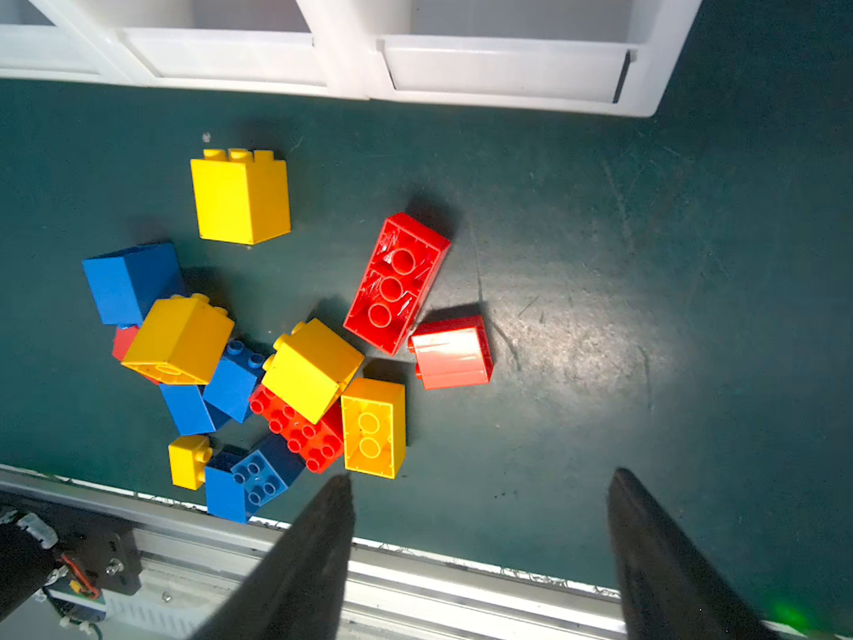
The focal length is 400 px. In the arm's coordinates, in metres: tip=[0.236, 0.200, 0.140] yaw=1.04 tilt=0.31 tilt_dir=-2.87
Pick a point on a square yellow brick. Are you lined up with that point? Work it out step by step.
Square yellow brick: at (371, 399)
Where the gripper would land: (519, 307)
Gap right in the image: about -0.080 m
Gap up in the image: about -0.050 m
Image right, in the arm's axes = (cos(yaw), sin(yaw)) = (cos(1.04), sin(1.04)) = (0.506, 0.862)
Image up, in the arm's axes = (-sin(yaw), cos(yaw)) = (-0.862, 0.506)
Move = gap right * image right + gap up * image up = -0.080 * (0.506, 0.862) + (-0.050) * (-0.862, 0.506) = (0.003, -0.094) m
Goal = tip + move = (0.236, 0.200) + (0.003, -0.094) = (0.239, 0.106) m
Distance to move = sqrt(0.003^2 + (-0.094)^2) = 0.094 m
Lined up (within 0.02 m)? 0.094 >= 0.02, so no
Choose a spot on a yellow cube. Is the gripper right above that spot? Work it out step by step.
Yellow cube: at (237, 181)
Where the gripper would land: (519, 307)
Gap right in the image: about -0.139 m
Gap up in the image: about 0.062 m
Image right, in the arm's axes = (cos(yaw), sin(yaw)) = (cos(1.04), sin(1.04)) = (0.506, 0.862)
Image up, in the arm's axes = (-sin(yaw), cos(yaw)) = (-0.862, 0.506)
Move = gap right * image right + gap up * image up = -0.139 * (0.506, 0.862) + 0.062 * (-0.862, 0.506) = (-0.124, -0.088) m
Goal = tip + move = (0.236, 0.200) + (-0.124, -0.088) = (0.112, 0.112) m
Distance to move = sqrt((-0.124)^2 + (-0.088)^2) = 0.152 m
Lined up (within 0.02 m)? 0.152 >= 0.02, so no
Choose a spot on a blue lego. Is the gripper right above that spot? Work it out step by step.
Blue lego: at (134, 275)
Where the gripper would land: (519, 307)
Gap right in the image: about -0.219 m
Gap up in the image: about 0.012 m
Image right, in the arm's axes = (cos(yaw), sin(yaw)) = (cos(1.04), sin(1.04)) = (0.506, 0.862)
Image up, in the arm's axes = (-sin(yaw), cos(yaw)) = (-0.862, 0.506)
Move = gap right * image right + gap up * image up = -0.219 * (0.506, 0.862) + 0.012 * (-0.862, 0.506) = (-0.121, -0.183) m
Goal = tip + move = (0.236, 0.200) + (-0.121, -0.183) = (0.115, 0.017) m
Distance to move = sqrt((-0.121)^2 + (-0.183)^2) = 0.219 m
Lined up (within 0.02 m)? 0.219 >= 0.02, so no
